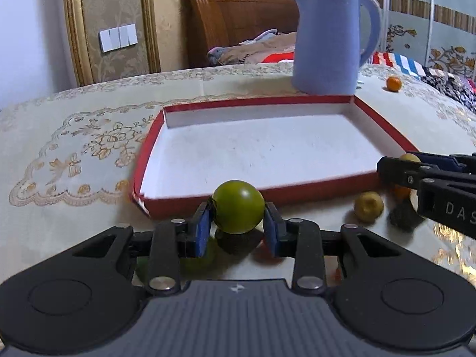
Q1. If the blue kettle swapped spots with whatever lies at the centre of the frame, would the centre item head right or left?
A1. right

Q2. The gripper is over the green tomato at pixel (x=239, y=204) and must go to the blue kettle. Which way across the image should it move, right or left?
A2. right

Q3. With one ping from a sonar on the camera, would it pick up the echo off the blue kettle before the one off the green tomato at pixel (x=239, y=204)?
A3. no

